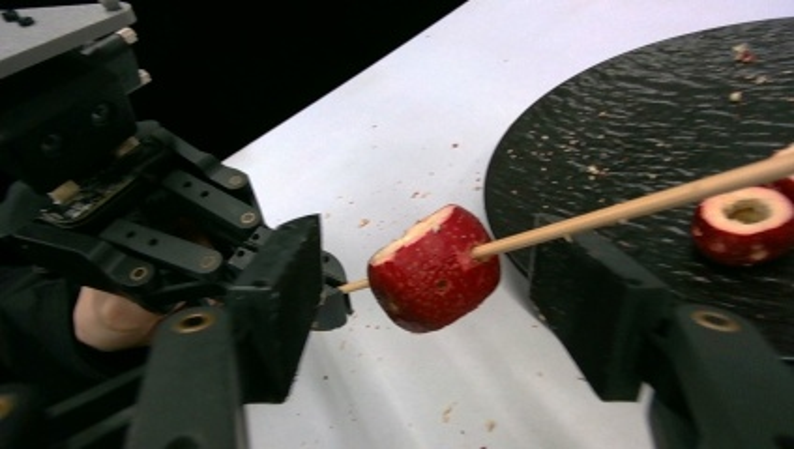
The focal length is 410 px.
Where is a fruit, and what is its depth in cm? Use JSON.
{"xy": [431, 283], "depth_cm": 8.5}
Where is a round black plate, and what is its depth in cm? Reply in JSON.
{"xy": [641, 126], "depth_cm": 22.4}
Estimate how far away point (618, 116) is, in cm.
23.4
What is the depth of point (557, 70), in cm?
32.5
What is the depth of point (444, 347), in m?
0.194
